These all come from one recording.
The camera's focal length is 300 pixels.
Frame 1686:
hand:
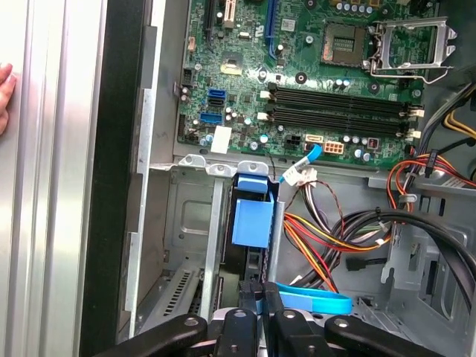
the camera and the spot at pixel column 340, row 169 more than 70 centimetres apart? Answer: no
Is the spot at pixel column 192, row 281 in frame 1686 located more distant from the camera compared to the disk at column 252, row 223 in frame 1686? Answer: yes
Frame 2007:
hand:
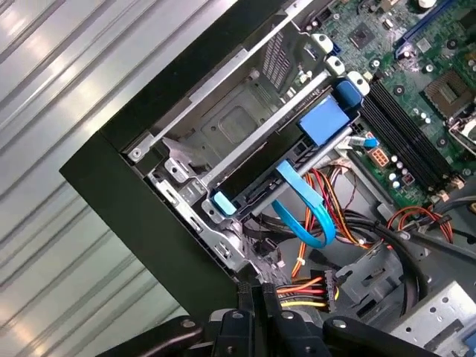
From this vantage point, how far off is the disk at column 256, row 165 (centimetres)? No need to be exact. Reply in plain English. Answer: About 19 centimetres from the camera.
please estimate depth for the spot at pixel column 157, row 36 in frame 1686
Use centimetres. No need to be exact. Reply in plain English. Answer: 15 centimetres.
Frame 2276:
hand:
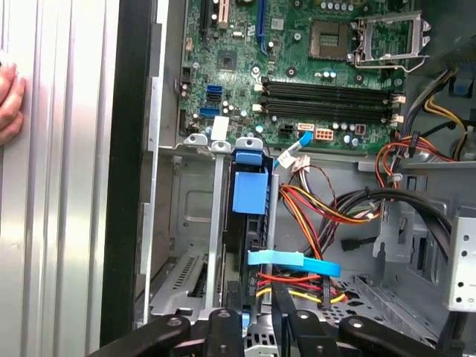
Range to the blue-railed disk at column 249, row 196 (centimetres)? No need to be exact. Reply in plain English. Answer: It's roughly 19 centimetres from the lens.
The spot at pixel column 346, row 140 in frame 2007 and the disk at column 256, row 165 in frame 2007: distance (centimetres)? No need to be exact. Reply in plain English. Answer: It comes to 13 centimetres.
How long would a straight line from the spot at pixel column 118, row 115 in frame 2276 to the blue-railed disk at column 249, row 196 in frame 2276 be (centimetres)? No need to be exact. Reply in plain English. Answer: roughly 9 centimetres
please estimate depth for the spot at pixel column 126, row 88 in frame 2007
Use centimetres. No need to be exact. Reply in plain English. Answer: Estimated at 34 centimetres.
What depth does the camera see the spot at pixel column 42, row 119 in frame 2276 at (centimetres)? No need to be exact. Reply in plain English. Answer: Around 34 centimetres.
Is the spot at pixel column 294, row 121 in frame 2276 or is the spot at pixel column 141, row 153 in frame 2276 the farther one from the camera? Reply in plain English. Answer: The more distant is the spot at pixel column 294, row 121 in frame 2276.
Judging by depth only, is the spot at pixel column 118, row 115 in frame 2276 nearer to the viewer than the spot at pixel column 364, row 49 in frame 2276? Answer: yes
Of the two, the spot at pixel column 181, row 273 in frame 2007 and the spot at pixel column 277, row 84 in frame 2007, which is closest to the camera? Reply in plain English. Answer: Going with the spot at pixel column 181, row 273 in frame 2007.
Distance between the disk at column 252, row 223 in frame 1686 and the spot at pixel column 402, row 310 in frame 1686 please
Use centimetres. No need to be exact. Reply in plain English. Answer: approx 23 centimetres
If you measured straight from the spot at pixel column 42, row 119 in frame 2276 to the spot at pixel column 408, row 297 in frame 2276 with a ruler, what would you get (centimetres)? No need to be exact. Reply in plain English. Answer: I'd say 45 centimetres.
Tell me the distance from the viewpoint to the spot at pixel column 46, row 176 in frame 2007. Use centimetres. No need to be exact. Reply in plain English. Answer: Estimated at 35 centimetres.
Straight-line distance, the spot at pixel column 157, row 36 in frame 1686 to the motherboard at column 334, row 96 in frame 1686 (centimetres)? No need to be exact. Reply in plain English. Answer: About 20 centimetres apart.
